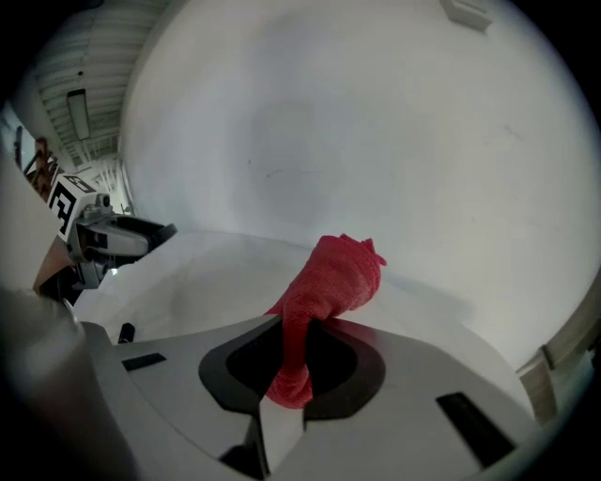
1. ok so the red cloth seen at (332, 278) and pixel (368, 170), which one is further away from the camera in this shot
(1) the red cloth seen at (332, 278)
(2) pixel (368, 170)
2
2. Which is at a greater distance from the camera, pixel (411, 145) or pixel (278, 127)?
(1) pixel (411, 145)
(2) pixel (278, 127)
2
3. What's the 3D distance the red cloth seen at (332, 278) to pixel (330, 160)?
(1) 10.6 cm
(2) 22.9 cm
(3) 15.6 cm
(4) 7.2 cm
2
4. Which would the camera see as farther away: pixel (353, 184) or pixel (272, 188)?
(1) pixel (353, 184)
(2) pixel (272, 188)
2
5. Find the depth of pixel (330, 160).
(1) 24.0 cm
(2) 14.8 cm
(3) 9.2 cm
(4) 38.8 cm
1
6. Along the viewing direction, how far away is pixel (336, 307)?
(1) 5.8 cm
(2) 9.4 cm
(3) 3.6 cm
2
